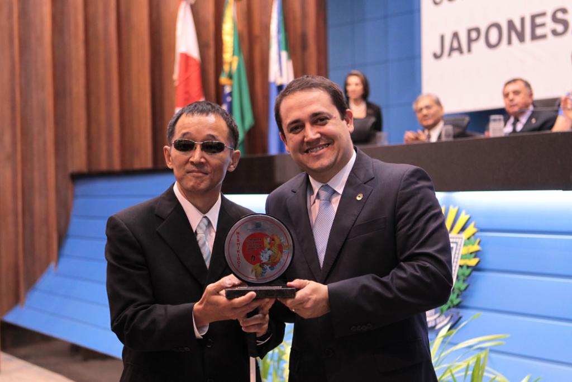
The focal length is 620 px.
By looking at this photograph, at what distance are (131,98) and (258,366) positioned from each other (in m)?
5.05

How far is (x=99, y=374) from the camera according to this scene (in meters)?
4.14

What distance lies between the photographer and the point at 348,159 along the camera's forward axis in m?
1.64

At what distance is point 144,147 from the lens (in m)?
6.26

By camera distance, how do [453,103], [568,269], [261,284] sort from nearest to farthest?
[261,284], [568,269], [453,103]

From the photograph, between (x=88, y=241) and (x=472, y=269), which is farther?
(x=88, y=241)

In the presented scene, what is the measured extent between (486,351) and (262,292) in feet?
4.42

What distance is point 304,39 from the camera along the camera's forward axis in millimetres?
6406

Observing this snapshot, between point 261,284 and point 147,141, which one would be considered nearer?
point 261,284

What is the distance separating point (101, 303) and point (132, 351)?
3.30 meters

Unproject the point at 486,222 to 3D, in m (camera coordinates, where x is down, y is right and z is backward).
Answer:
(0.15, 0.94, -2.91)

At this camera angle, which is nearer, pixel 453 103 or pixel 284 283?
pixel 284 283

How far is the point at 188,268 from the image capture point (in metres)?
1.56

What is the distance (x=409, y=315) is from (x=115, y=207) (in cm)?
421

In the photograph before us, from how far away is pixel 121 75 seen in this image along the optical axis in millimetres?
6273

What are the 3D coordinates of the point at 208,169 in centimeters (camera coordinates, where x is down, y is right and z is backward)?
(-5, -20, -159)

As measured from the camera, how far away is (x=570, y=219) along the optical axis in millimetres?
2602

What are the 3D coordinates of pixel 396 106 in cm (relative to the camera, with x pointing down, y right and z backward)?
(-104, 137, -766)

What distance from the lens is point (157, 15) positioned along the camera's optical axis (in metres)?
6.38

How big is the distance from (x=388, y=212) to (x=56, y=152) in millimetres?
5139

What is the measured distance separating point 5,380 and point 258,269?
3.74m

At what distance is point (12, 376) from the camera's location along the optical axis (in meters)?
4.52

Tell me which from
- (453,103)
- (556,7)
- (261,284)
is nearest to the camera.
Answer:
(261,284)
